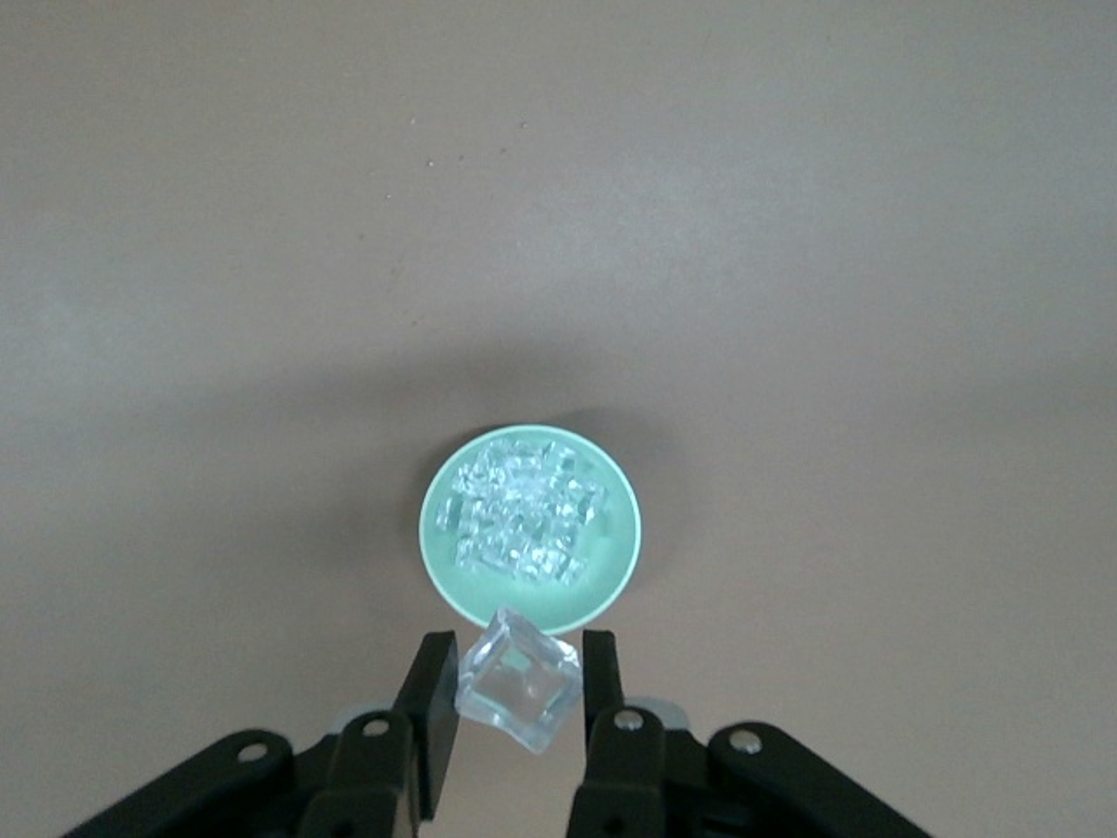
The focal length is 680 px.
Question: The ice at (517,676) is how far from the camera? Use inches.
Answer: 6.7 in.

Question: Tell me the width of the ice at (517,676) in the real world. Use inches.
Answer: 1.2 in.

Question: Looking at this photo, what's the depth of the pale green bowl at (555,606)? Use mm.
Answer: 440 mm.

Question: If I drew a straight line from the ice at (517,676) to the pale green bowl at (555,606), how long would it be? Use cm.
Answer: 27.7 cm.

